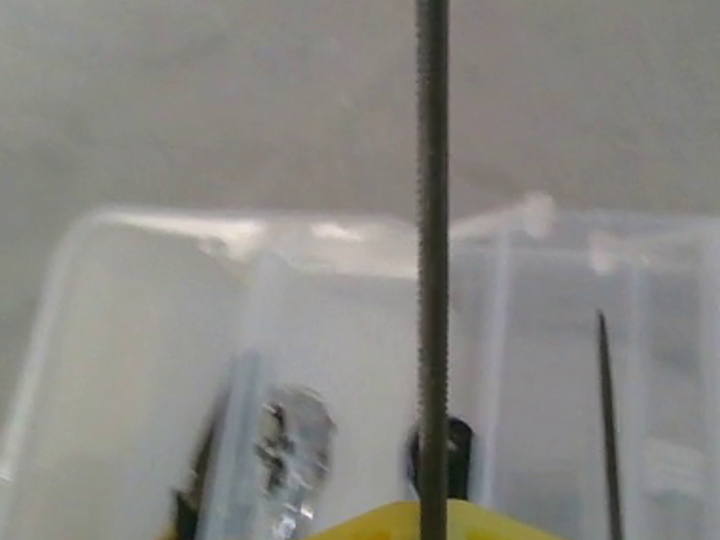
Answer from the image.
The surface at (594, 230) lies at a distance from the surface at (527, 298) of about 120 millimetres.
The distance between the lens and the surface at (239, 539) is 323 millimetres.
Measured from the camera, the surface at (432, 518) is 66 millimetres away.
